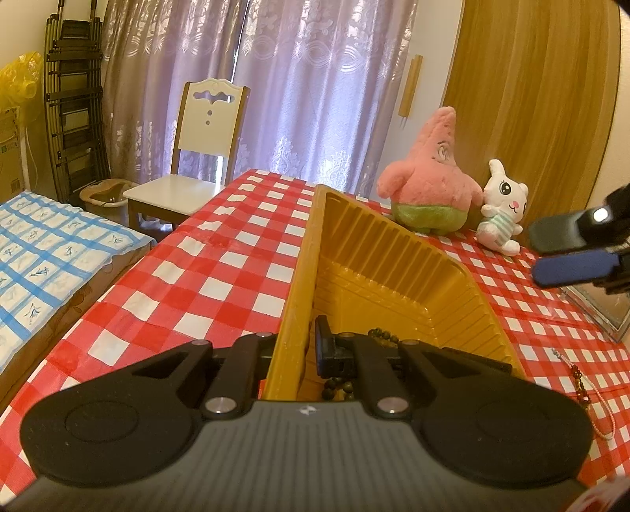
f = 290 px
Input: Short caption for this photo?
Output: Robot gripper over a tabletop container
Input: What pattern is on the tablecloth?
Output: It has a red and white checkered pattern.
Input: Are the camera and the pink star plush at pixel (429, 189) separated by more than 30 cm? Answer yes or no.
Output: Yes.
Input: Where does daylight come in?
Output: Through the curtains
Input: From where this photo was taken, how far away is the yellow plastic tray at pixel (393, 276)? No need to be exact. Answer in a sentence.
Output: The camera is 32 cm from the yellow plastic tray at pixel (393, 276).
